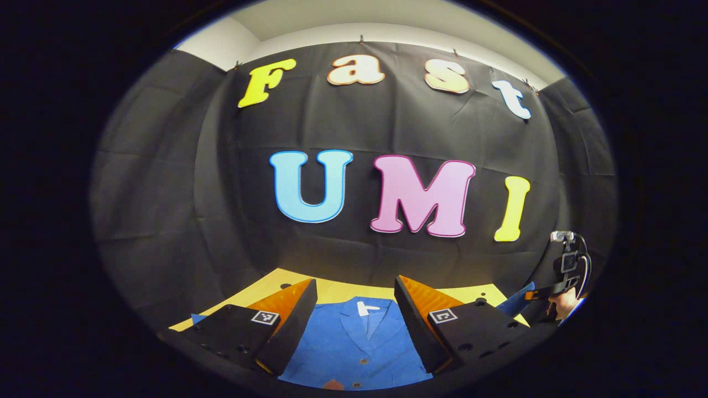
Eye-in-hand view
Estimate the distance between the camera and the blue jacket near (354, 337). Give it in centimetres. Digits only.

38.0

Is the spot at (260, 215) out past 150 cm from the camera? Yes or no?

no

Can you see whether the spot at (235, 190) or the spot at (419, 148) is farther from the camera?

spot at (235, 190)

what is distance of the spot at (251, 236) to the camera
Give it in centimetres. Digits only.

75.8

